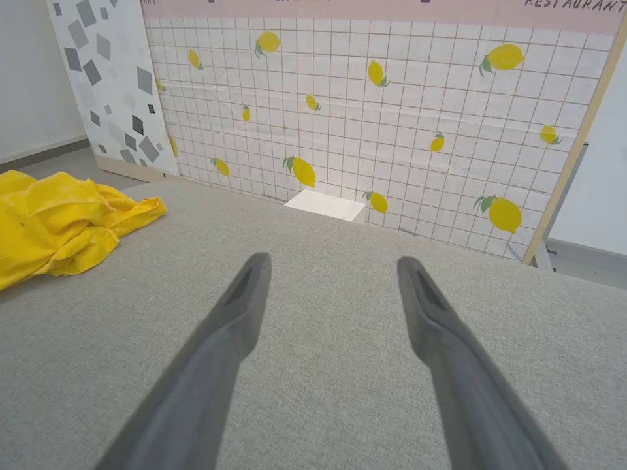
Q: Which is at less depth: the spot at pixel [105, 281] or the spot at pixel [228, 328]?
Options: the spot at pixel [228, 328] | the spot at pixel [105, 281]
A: the spot at pixel [228, 328]
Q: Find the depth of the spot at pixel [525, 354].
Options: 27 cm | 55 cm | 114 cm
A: 27 cm
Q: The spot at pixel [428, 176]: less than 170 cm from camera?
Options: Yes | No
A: Yes
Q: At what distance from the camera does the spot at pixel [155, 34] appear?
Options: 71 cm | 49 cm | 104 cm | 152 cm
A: 104 cm
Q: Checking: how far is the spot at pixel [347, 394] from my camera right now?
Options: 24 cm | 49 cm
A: 24 cm
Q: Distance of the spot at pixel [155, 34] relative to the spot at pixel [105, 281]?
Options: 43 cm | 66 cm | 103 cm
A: 103 cm
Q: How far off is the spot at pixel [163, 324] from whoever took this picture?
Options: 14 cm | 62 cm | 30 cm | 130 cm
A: 30 cm
